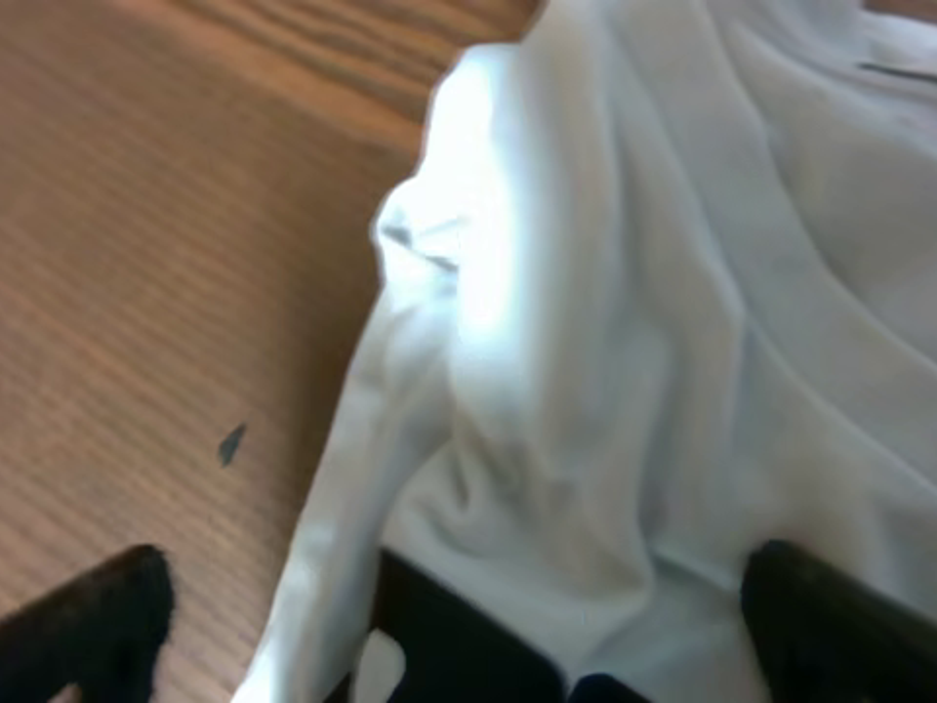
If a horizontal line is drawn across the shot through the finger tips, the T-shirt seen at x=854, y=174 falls above it.
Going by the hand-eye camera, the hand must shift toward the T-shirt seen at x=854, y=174 up.
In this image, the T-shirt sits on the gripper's right.
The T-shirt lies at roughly 11.5 cm from the camera.
